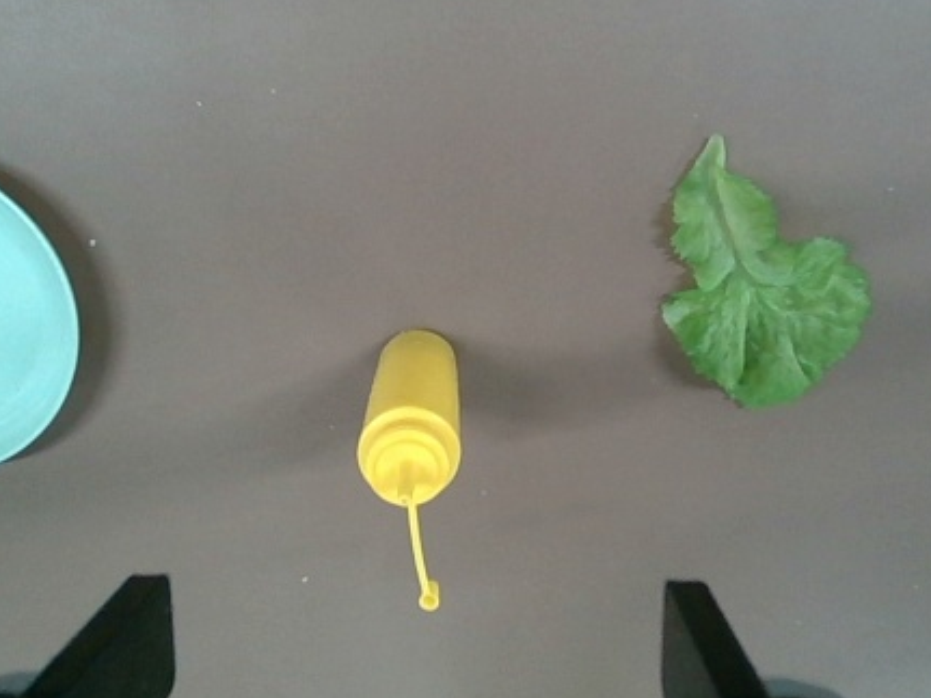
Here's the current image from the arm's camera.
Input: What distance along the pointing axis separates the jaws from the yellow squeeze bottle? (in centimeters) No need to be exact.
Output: approx. 21 cm
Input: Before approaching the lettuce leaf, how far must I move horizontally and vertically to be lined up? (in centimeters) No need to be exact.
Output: right: 19 cm and up: 1 cm
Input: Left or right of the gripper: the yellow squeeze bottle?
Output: left
